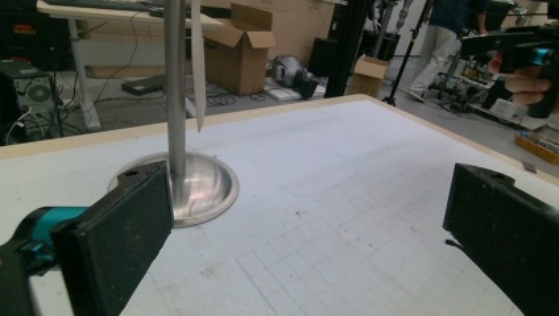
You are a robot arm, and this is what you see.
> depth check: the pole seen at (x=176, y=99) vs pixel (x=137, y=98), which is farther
pixel (x=137, y=98)
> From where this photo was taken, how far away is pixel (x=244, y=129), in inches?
20.1 inches
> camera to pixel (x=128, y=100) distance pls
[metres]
2.004 metres
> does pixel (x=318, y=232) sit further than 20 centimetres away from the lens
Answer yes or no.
yes
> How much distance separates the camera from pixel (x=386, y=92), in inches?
127.1 inches
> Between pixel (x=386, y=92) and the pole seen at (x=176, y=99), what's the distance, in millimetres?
3290 millimetres
